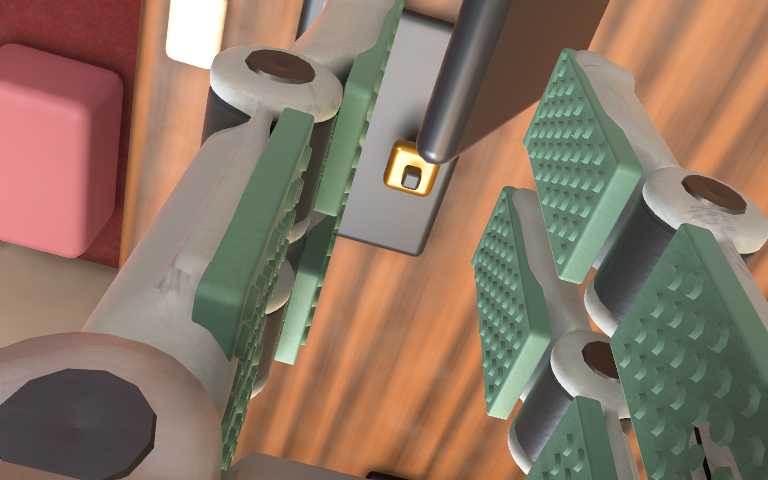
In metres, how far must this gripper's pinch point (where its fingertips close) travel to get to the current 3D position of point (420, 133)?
0.068

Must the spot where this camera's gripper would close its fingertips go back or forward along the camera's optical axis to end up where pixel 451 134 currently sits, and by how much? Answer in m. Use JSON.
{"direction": "forward", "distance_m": 0.061}

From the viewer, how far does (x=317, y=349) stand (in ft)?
2.071

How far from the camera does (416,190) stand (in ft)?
1.572

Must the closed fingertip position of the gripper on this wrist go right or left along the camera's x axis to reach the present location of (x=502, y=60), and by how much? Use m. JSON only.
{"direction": "right", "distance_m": 0.021}

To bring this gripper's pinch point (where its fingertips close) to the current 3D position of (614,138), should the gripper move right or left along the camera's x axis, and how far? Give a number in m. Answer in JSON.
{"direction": "right", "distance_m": 0.022}

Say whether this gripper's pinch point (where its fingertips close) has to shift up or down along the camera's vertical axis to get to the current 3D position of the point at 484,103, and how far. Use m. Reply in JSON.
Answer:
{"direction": "up", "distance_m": 0.027}

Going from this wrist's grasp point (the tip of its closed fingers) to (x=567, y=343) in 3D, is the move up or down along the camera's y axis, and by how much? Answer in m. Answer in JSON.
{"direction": "down", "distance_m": 0.025}

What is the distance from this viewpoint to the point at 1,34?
138.9 cm

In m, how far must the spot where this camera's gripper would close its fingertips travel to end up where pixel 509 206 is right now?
0.019

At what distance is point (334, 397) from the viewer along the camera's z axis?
66.2 centimetres

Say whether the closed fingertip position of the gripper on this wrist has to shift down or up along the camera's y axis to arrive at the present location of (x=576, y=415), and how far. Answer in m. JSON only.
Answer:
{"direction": "down", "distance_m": 0.034}

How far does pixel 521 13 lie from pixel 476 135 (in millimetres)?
36

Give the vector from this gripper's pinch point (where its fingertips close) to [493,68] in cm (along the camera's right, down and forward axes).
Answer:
(1.8, -3.5, 5.7)

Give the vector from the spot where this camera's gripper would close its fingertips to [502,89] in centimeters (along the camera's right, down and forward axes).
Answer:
(2.3, -3.3, 7.5)

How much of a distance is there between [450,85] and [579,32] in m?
0.095

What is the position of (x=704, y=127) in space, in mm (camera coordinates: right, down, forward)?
(219, -77, 492)

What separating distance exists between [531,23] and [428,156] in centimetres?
4.6

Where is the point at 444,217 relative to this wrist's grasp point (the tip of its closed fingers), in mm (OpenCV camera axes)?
(36, -7, 419)

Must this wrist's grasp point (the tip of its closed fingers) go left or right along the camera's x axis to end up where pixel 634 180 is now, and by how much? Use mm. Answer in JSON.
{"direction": "right", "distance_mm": 23}
